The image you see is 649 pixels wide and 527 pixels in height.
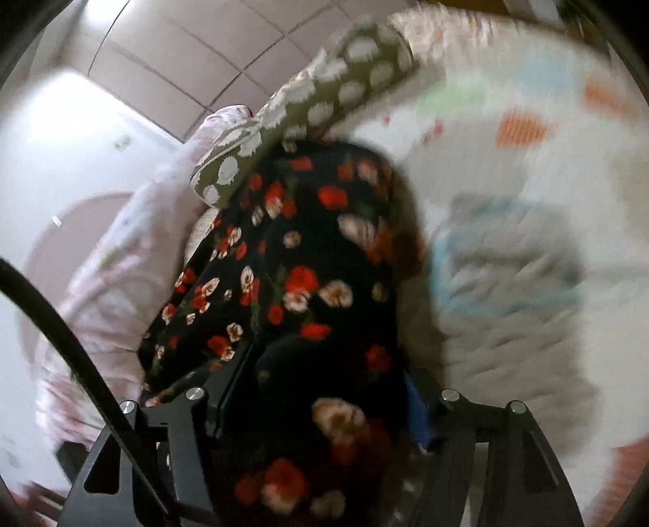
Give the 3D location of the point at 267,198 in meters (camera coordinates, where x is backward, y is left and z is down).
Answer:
(-0.144, 0.032, -0.049)

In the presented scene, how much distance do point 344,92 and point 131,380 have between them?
0.67 meters

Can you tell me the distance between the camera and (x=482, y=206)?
0.14 metres

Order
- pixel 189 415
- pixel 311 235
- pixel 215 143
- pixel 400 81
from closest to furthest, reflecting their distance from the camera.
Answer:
1. pixel 189 415
2. pixel 311 235
3. pixel 400 81
4. pixel 215 143

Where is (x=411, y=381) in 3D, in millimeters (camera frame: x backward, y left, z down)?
(-84, -34, 39)

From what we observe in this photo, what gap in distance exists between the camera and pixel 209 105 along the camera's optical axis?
1.49m

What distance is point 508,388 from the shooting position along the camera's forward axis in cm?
8.7

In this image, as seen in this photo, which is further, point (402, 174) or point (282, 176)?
point (402, 174)

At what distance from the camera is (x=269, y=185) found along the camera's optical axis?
147mm

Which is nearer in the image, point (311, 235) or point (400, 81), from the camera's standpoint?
point (311, 235)

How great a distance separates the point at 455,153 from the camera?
0.543 feet

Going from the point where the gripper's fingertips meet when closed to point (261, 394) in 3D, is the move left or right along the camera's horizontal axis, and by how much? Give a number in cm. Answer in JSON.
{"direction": "left", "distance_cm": 2.4}

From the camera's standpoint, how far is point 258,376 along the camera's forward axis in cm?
9.1

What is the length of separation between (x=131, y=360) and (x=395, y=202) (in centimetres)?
55.6

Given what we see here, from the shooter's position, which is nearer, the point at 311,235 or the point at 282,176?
the point at 311,235

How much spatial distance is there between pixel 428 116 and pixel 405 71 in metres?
0.13

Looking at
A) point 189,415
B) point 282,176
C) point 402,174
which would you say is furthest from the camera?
point 402,174

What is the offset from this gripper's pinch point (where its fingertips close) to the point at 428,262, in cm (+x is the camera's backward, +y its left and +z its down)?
(-1.9, -6.7, -4.7)

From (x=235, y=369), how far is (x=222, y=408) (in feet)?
0.07

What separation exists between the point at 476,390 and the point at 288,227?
127 millimetres

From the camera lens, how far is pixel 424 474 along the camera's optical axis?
89 millimetres

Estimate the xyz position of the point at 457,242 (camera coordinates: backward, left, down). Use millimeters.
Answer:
(-139, -86, -23)

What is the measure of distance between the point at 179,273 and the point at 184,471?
57.0 centimetres

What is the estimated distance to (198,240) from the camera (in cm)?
50.1

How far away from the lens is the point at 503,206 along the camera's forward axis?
124 mm

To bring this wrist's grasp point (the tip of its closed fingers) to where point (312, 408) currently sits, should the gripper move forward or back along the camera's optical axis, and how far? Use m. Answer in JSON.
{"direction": "back", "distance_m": 0.046}

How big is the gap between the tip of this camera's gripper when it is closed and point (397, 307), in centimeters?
5.4
